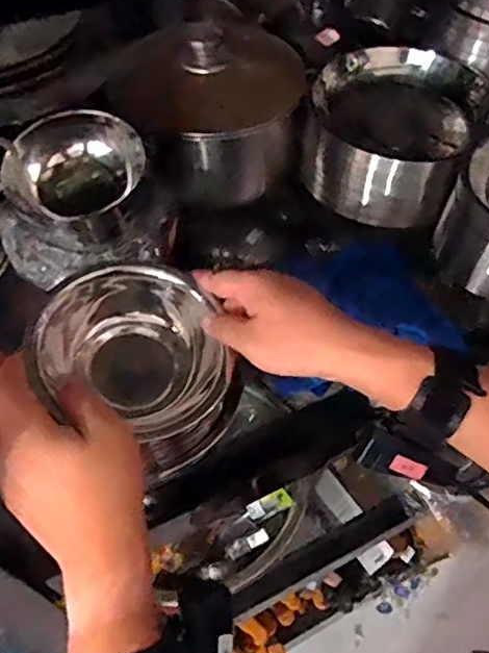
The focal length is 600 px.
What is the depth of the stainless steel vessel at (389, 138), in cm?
66.9
